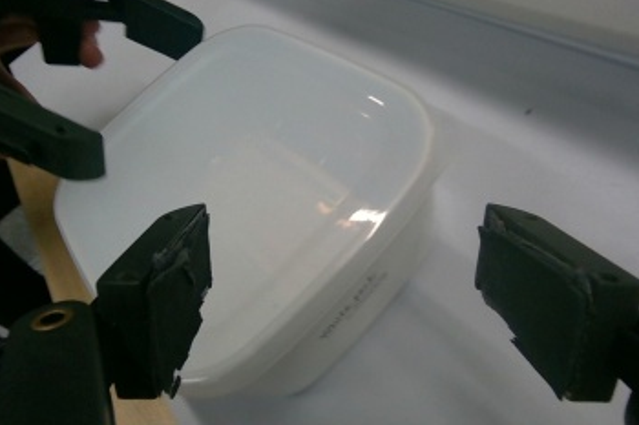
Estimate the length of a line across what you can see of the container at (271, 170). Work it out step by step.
True size ≈ 13.5 cm
Opposite edges: (144, 91), (373, 319)
Size in the image = √((373 − 144)² + (319 − 91)²) = 323 px
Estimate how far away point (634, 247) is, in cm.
13.8
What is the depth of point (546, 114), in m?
0.174
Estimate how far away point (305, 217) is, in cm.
11.6
